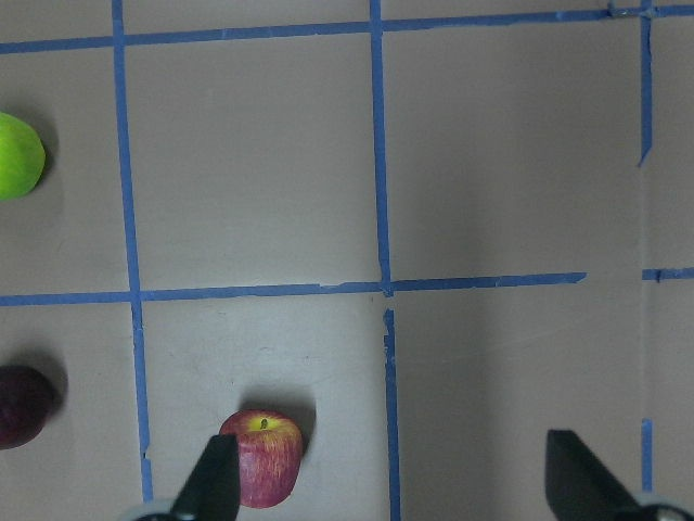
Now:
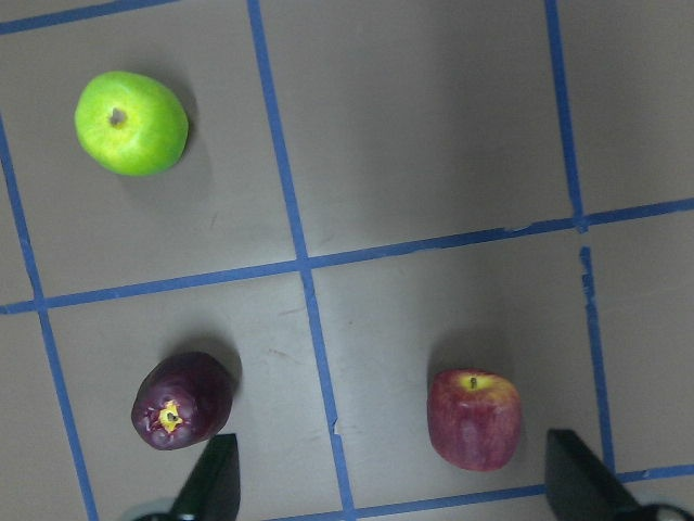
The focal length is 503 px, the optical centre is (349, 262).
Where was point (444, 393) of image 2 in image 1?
[229, 429]
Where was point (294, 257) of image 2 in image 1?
[127, 289]
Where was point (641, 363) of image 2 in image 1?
[433, 424]
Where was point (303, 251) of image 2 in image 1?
[136, 284]
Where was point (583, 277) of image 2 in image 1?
[385, 337]
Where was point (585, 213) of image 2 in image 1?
[392, 279]
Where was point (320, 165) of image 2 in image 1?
[159, 209]
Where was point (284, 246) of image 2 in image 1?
[119, 278]
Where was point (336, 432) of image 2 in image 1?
[147, 457]
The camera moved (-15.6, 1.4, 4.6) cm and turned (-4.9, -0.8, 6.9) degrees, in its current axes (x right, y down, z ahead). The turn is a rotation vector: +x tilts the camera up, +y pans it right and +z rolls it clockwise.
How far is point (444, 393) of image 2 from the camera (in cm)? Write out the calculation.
Same point in image 1: (229, 429)
Lens distortion: small
With the camera's turn undone = (229, 429) rotated by (4.9, 0.8, -6.9) degrees = (257, 394)
Shift in x = 257 - 444 = -187 px
Pixels from centre = 257 - 349 = -92 px
Depth = (focal length · move right - pixels from centre · move ahead) / shift = (503 · (-15.6) - (-92) · 4.6) / (-187) = (-7846.8 - (-423.2)) / (-187) = -7423.6 / (-187) = 39.7 cm
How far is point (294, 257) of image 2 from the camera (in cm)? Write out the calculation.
Same point in image 1: (127, 289)
Lens distortion: small
With the camera's turn undone = (127, 289) rotated by (4.9, 0.8, -6.9) degrees = (138, 272)
Shift in x = 138 - 294 = -156 px
Pixels from centre = 138 - 349 = -211 px
Depth = (focal length · move right - pixels from centre · move ahead) / shift = (503 · (-15.6) - (-211) · 4.6) / (-156) = (-7846.8 - (-970.6)) / (-156) = -6876.2 / (-156) = 44.1 cm
